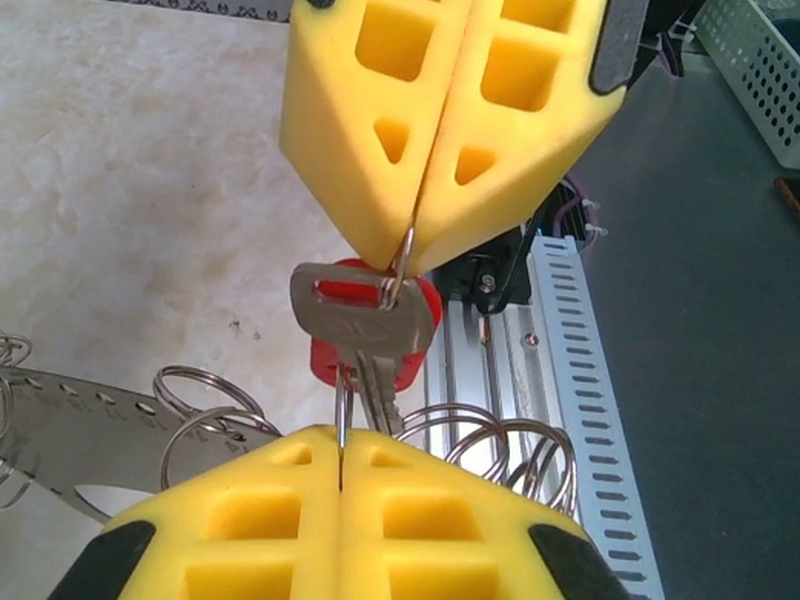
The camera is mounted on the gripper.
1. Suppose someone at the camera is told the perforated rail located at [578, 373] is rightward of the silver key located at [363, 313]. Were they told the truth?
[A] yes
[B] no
[A]
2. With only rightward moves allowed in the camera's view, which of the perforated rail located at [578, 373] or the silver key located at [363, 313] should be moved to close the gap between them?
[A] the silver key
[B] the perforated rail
[A]
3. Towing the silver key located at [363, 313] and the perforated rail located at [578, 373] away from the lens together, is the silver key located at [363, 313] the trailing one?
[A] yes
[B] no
[A]
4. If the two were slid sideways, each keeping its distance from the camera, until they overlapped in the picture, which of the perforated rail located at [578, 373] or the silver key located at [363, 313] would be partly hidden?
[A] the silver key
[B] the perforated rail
[B]
